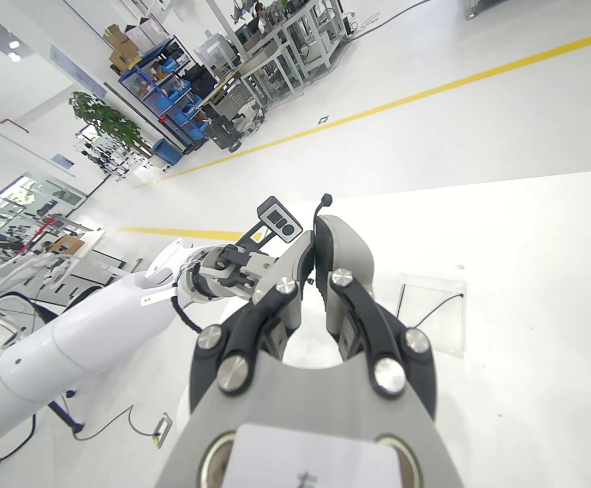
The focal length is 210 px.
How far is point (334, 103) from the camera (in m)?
2.624
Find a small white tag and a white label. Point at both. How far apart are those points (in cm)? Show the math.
Small white tag: pixel (157, 297), depth ≈ 23.6 cm
White label: pixel (268, 456), depth ≈ 4.4 cm
Offset across the image ≈ 17.2 cm
Depth offset = 23.6 - 4.4 = 19.2 cm
Total distance = √(offset across the image² + depth offset²) = √(17.2² + 19.2²) = 25.8 cm
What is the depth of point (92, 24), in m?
3.443
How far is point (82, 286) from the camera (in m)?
2.483
